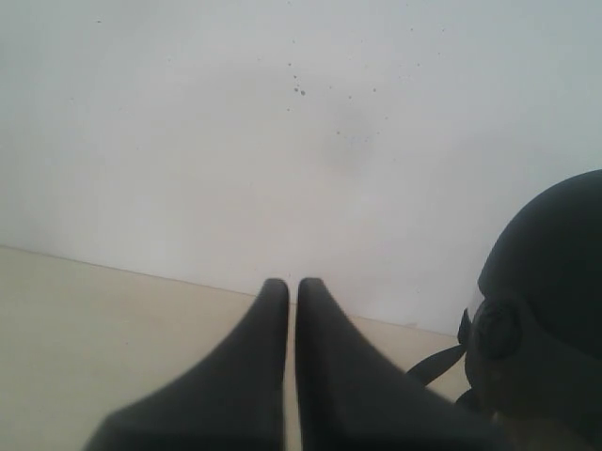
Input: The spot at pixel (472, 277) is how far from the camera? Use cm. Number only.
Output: 72.9
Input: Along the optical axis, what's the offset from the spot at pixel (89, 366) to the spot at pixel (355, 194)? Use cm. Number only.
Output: 15.7
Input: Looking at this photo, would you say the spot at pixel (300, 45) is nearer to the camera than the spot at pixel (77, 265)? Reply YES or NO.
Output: YES.
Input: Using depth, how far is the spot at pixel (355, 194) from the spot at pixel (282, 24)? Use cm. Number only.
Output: 24.6
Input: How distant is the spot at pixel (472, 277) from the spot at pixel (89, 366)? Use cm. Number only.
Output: 54.9
